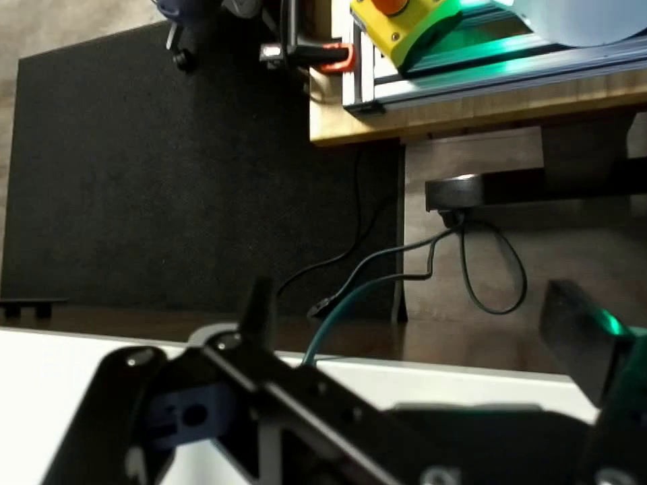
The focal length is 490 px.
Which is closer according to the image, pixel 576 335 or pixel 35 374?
pixel 576 335

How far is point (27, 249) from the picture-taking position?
1999 millimetres

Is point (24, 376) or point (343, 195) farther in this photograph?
point (343, 195)

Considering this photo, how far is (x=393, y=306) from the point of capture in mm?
1326

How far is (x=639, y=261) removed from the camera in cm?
109.2

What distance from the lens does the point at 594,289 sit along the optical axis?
1.13m

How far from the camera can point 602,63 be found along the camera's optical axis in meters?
0.45

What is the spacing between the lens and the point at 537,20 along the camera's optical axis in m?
0.45

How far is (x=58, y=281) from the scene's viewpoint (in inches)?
74.98

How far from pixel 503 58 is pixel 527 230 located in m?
0.80

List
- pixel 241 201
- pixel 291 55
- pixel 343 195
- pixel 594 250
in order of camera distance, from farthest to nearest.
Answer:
pixel 241 201 → pixel 343 195 → pixel 594 250 → pixel 291 55

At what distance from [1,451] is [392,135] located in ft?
2.06

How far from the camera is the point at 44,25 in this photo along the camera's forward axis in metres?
2.07

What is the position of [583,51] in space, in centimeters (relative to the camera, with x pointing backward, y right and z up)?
(-44.8, 23.3, 17.2)

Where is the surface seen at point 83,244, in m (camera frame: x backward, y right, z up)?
(-1.865, -0.911, -0.009)

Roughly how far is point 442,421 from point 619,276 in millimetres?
1196

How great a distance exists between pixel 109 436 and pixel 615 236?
1.24 meters

